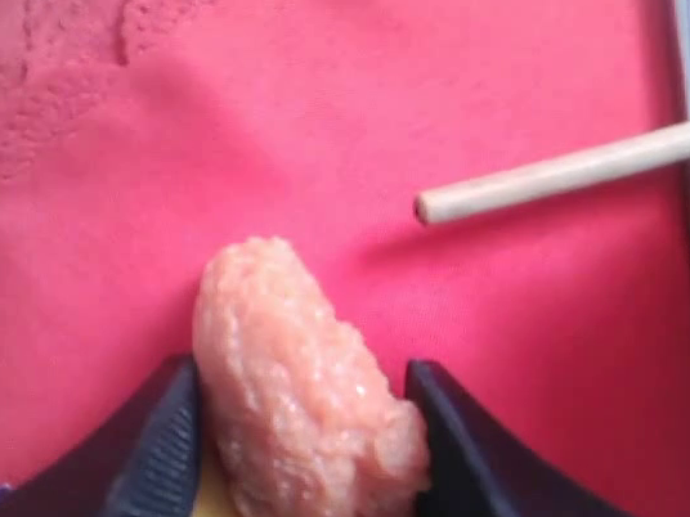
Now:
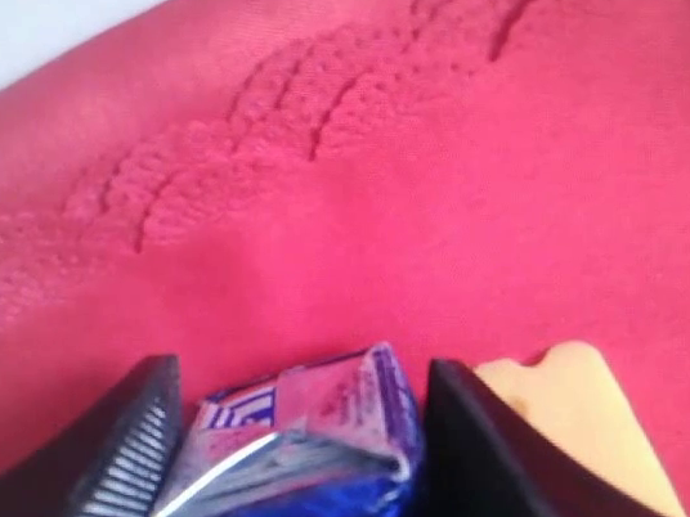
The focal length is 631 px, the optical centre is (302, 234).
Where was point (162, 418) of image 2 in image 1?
on the gripper
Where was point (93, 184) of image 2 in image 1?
out of view
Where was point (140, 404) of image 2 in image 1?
on the gripper
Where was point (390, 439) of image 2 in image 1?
out of view
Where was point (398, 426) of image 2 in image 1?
moved
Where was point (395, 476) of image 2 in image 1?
out of view
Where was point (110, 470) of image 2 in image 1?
on the gripper
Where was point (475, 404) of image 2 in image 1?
on the gripper
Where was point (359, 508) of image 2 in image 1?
out of view
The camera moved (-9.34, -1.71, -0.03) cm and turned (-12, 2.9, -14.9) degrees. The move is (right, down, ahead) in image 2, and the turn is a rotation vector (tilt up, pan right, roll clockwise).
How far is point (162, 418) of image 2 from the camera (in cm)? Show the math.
Same point in image 1: it moves with the camera, so can't triangulate
Depth ≈ 10.3 cm
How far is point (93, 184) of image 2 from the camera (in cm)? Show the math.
Same point in image 1: out of view, so can't triangulate
Depth ≈ 11.8 cm
